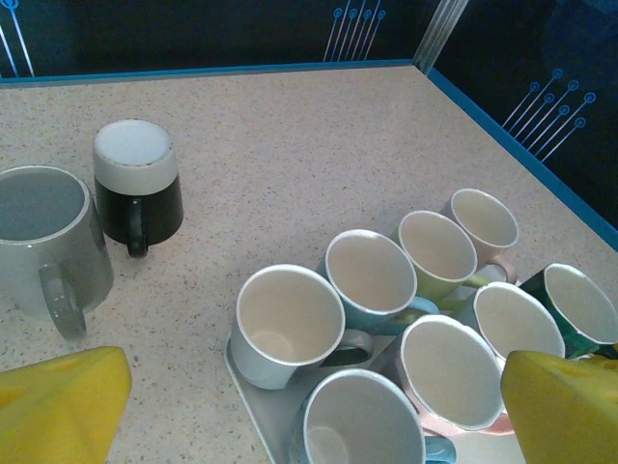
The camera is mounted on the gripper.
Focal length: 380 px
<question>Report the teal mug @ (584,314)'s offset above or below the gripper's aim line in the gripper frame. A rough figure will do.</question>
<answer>down: 16 centimetres</answer>
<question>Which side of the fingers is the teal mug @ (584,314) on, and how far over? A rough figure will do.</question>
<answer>right: 25 centimetres</answer>
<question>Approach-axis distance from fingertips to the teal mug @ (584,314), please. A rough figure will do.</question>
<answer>about 21 centimetres</answer>
